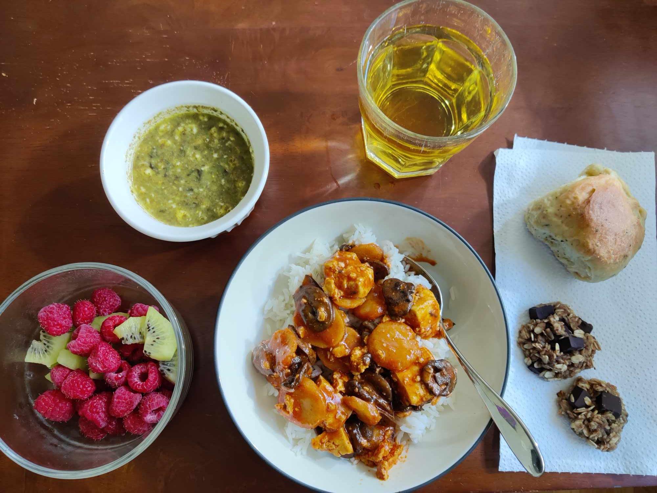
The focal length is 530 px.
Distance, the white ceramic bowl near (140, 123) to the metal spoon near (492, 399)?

about 29.5cm

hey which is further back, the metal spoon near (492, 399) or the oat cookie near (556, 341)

the oat cookie

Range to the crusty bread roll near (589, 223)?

about 37.6cm

